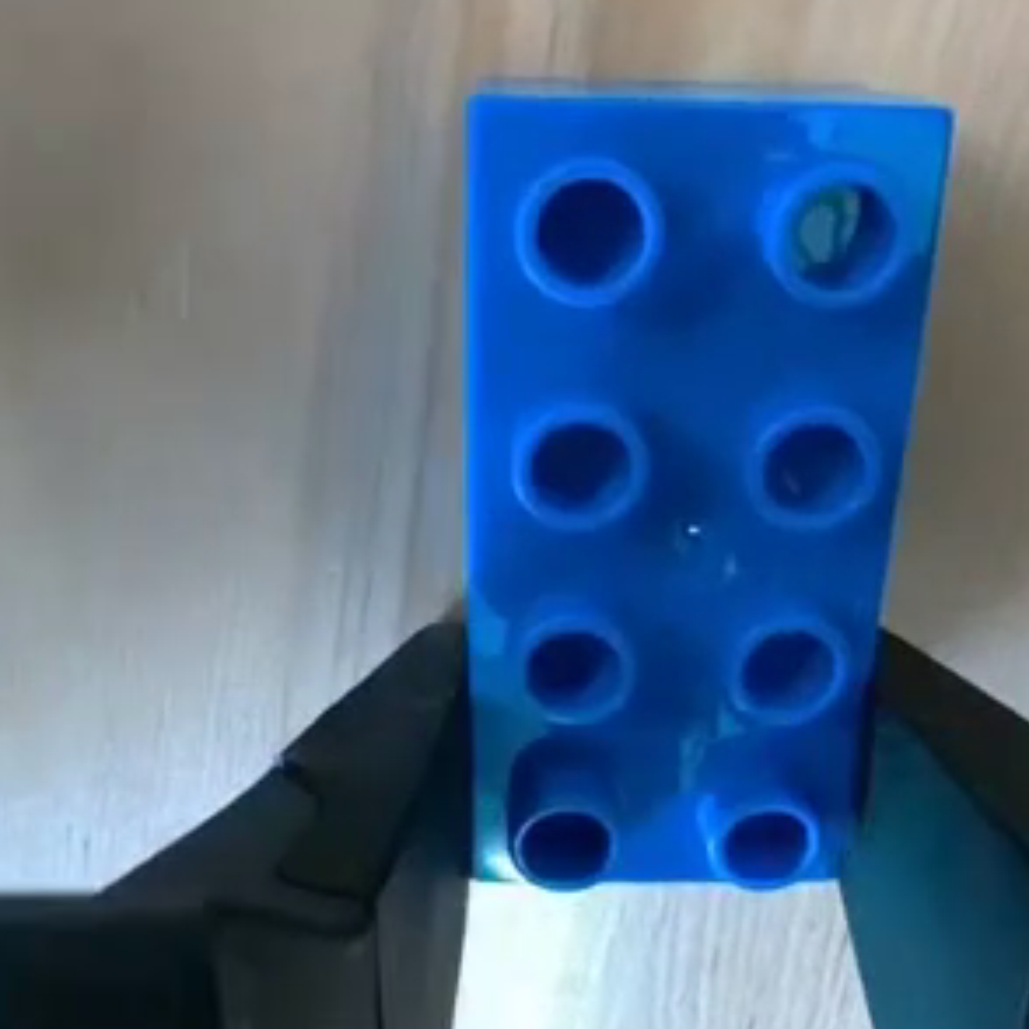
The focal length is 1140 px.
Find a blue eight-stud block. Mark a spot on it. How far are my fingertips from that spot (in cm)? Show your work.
Where the fingertips would meet: at (651, 682), depth ≈ 11.0 cm
Blue eight-stud block: at (698, 222), depth ≈ 7.1 cm
Forward = object depth − fingertip depth = 7.1 − 11.0 = -3.9 cm
Right of the fingertips ≈ -0.1 cm
Down from the fingertips ≈ -3.5 cm
Straight-line distance = √(forward² + right² + down²) = √((-3.9)² + (-0.1)² + (-3.5)²) = 5.2 cm
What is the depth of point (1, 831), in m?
0.109
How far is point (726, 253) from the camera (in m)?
0.072
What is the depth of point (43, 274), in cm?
8.9
